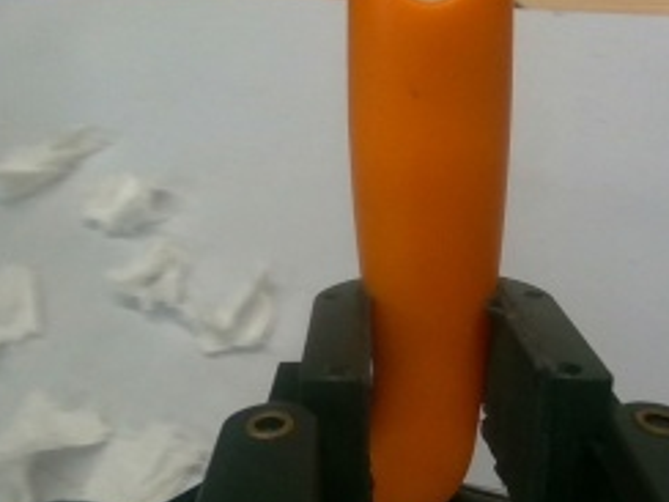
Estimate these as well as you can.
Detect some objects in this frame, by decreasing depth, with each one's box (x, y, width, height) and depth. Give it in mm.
1. crumpled white paper: [82, 173, 88, 63], 308 mm
2. crumpled white paper: [107, 239, 85, 74], 271 mm
3. crumpled white paper: [181, 269, 96, 85], 246 mm

